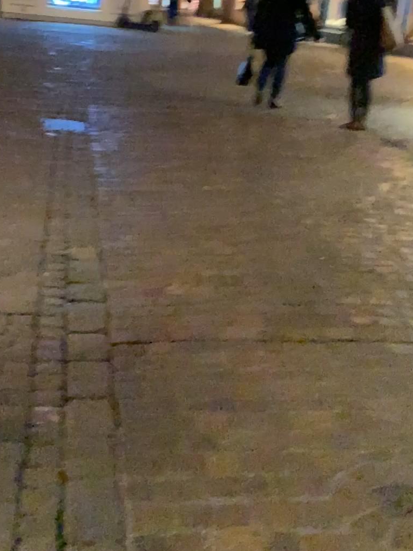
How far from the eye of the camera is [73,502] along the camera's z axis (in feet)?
7.14

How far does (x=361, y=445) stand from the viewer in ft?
8.46

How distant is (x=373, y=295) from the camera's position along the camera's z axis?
383cm

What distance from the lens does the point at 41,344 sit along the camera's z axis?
303 cm

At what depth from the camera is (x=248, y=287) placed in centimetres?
376

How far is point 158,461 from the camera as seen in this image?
7.83 ft

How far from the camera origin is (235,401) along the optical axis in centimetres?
276

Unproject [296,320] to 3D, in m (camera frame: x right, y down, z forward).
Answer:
(0.36, 0.18, 3.46)

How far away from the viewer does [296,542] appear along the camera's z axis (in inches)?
82.9

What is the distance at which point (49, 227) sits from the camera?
4.34m
